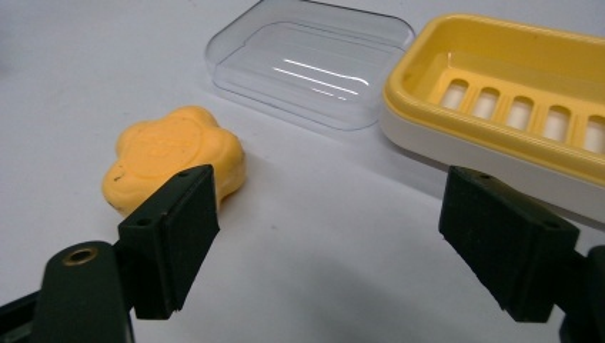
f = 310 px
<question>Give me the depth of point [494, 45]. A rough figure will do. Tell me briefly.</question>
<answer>The camera is 18cm from point [494, 45].</answer>
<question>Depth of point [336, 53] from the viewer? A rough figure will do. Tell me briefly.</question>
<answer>Maybe 23cm.</answer>
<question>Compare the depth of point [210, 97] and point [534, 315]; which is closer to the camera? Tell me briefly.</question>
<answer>Point [534, 315] is closer.</answer>
